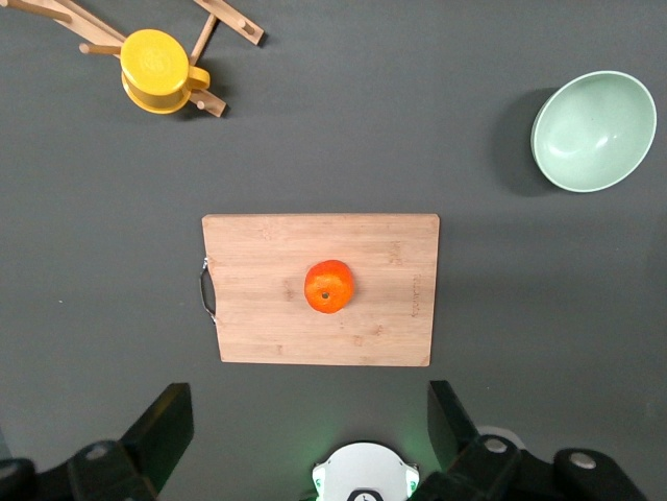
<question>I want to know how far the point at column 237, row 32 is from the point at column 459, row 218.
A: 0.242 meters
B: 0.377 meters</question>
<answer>B</answer>
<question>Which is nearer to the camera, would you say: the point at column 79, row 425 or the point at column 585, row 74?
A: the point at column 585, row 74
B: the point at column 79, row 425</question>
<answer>A</answer>
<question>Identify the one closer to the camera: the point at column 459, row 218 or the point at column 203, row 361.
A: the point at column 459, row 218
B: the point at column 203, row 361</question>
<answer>A</answer>
